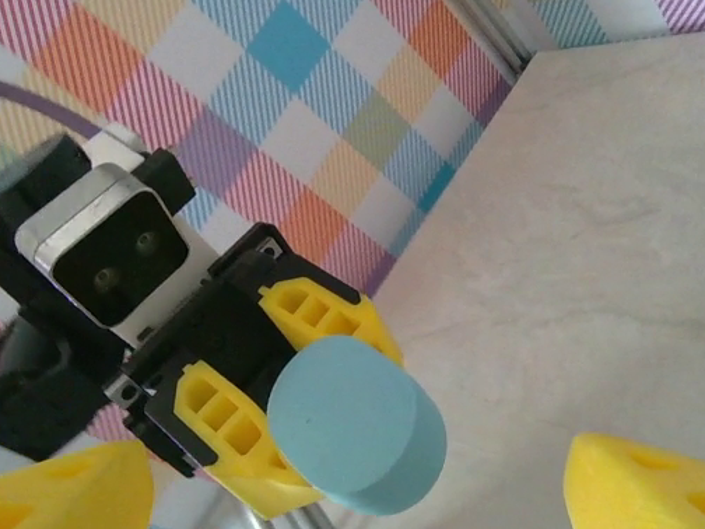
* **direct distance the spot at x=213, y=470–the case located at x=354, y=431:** 5.5 centimetres
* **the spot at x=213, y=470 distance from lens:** 17.1 centimetres
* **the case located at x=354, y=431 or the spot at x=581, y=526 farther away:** the case located at x=354, y=431
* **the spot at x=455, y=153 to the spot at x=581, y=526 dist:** 84.5 centimetres
